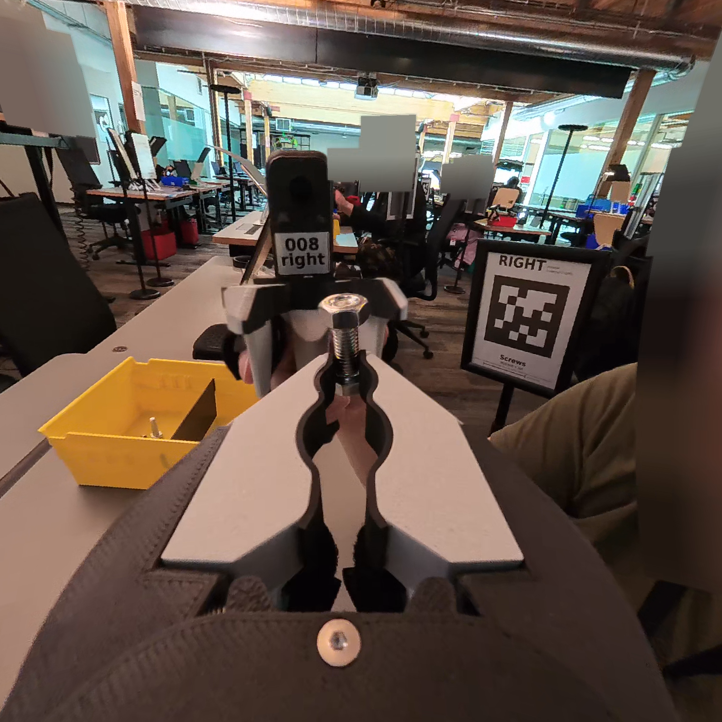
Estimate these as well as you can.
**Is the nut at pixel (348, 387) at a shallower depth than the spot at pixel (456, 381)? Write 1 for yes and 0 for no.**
1

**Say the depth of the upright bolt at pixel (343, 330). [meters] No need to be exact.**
Estimated at 0.13 meters.

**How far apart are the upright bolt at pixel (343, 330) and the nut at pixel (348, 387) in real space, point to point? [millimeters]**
I get 22 millimeters.

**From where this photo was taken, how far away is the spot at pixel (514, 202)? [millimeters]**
The depth is 5059 millimeters.

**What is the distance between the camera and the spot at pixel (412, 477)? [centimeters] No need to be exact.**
It's about 8 centimeters away.

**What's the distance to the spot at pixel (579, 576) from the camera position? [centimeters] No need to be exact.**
I'd say 6 centimeters.

